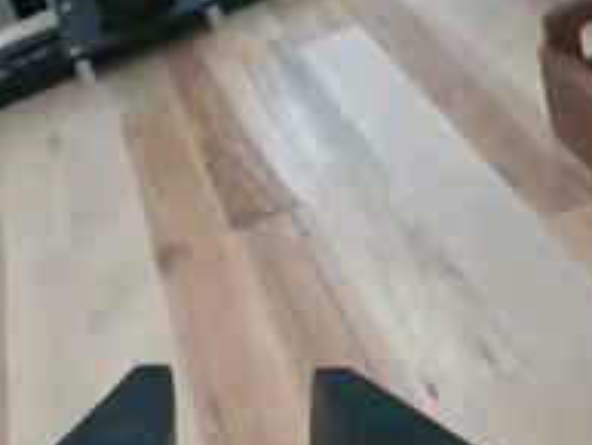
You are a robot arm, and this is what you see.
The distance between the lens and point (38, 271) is 55.4 centimeters.
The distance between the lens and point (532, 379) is 39.6 centimeters.
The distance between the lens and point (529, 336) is 41.5 centimeters.
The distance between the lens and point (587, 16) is 48.7 centimeters.
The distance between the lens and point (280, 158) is 57.8 centimeters.
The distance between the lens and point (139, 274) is 52.3 centimeters.
